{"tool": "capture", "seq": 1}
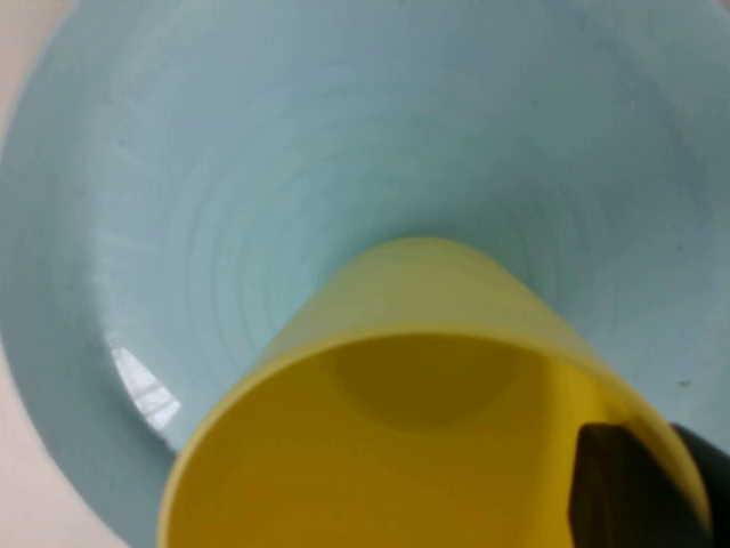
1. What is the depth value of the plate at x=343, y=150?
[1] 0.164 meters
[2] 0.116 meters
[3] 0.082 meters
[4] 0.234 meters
1
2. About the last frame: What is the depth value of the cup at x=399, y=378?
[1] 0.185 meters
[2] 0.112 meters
1
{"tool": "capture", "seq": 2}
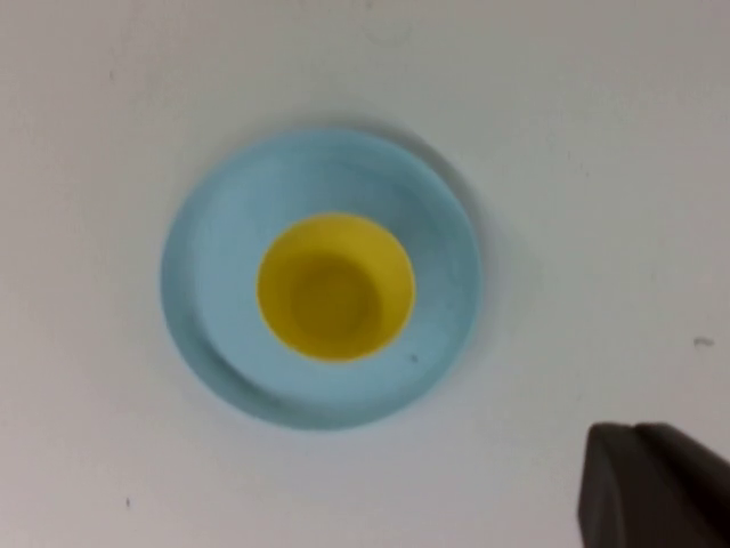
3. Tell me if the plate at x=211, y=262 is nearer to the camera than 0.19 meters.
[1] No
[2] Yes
1
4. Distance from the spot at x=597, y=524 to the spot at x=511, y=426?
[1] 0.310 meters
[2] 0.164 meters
1
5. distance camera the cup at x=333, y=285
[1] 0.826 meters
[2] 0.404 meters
2
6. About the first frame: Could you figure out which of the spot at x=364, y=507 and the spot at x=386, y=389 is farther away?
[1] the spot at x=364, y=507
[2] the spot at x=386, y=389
2
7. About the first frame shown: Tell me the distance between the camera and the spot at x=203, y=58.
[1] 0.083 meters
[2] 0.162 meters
2
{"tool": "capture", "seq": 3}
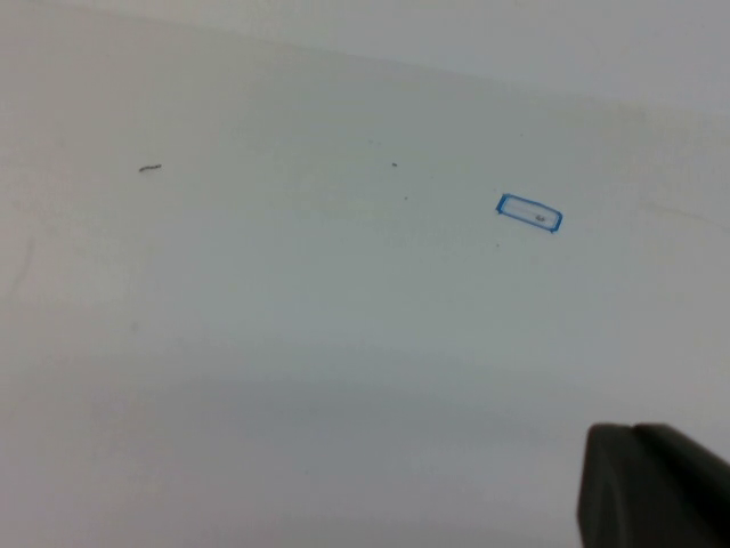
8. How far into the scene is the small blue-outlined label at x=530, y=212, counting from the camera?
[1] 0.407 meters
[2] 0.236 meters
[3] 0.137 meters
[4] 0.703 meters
1
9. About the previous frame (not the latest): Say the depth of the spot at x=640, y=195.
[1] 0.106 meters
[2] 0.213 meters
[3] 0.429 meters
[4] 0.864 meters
3
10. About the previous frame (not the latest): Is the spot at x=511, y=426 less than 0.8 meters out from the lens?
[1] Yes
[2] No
1
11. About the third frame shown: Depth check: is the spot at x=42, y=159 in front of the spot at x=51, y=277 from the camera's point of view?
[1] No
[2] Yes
1
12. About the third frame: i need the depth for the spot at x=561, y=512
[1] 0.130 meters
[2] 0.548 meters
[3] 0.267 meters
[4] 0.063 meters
3
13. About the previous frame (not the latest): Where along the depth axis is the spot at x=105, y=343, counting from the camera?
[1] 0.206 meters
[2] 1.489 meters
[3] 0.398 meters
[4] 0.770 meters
3
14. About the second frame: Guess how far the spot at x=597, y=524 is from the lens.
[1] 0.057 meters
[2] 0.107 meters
2
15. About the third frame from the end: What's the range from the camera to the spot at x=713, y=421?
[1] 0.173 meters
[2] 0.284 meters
1
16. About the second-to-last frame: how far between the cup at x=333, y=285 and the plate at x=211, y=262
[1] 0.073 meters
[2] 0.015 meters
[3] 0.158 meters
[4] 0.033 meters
1
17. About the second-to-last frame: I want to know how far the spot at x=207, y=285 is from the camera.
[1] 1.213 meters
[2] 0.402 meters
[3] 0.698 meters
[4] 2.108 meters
2
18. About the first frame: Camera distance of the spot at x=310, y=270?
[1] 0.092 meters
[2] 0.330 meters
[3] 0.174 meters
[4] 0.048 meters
3
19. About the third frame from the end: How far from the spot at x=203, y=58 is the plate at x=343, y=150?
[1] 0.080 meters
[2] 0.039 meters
2
